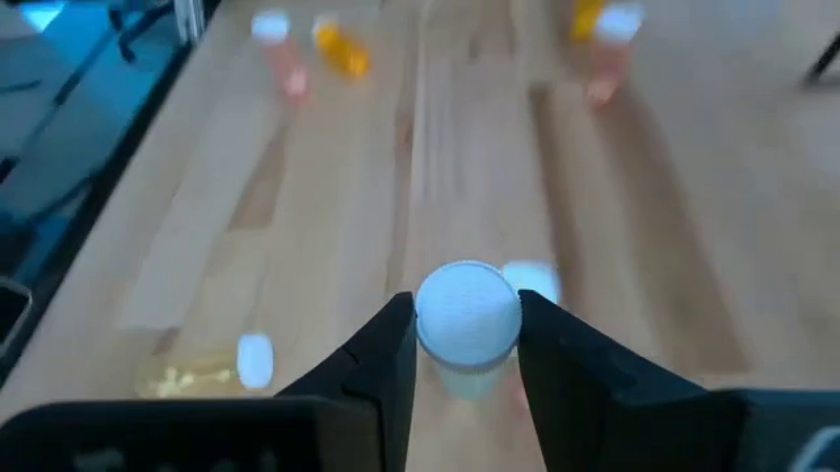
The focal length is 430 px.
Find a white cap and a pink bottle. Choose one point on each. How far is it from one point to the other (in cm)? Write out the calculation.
White cap: pixel (269, 24), depth ~ 31.7 cm
Pink bottle: pixel (613, 32), depth ~ 27.2 cm
Difference in the image plane ~ 24.0 cm
Depth difference = 31.7 - 27.2 = 4.5 cm
Total distance = sqrt(difference in the image plane**2 + depth difference**2) = sqrt(24.0**2 + 4.5**2) = 24.4 cm
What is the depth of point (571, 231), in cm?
25.8
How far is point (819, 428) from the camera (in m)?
0.036
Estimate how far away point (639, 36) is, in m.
0.361
